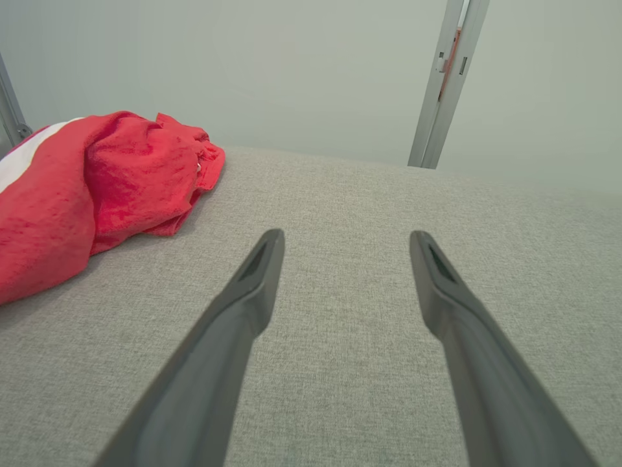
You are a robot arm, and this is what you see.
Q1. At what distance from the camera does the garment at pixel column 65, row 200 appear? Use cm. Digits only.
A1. 22.6

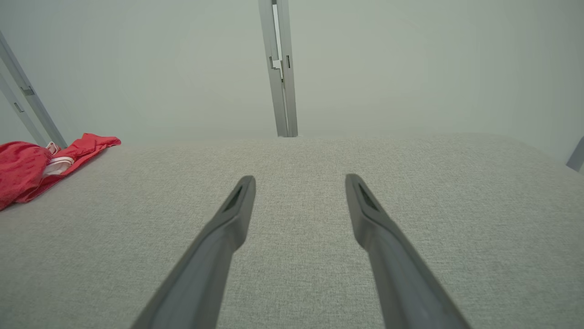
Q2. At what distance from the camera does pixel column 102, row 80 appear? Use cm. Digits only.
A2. 78.7

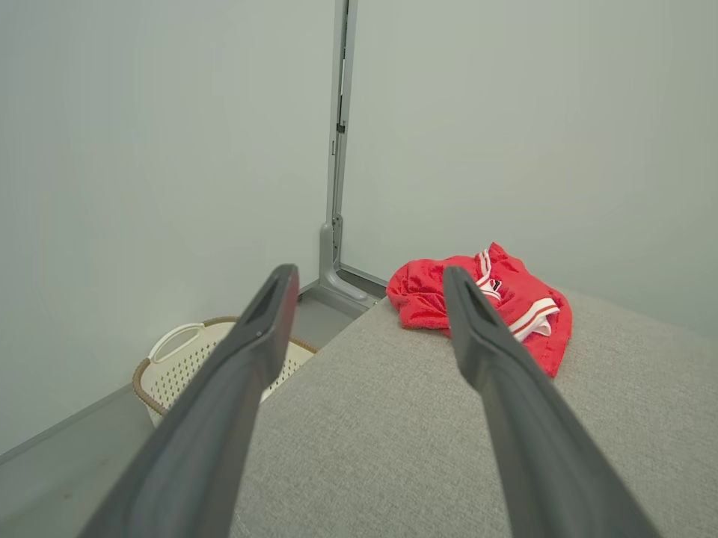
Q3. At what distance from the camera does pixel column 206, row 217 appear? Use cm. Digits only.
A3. 67.0

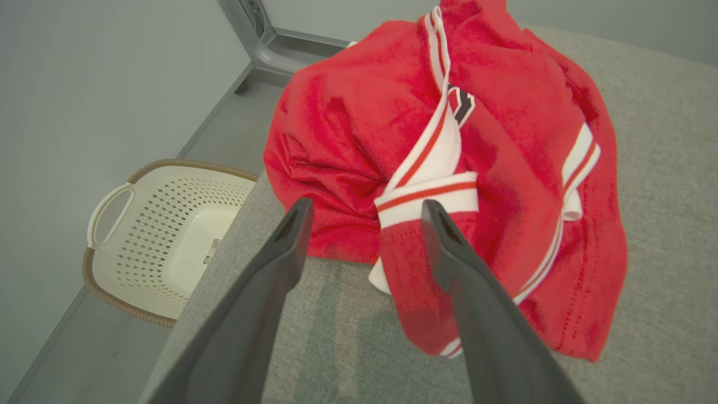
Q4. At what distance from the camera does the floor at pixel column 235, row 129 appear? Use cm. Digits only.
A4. 67.8

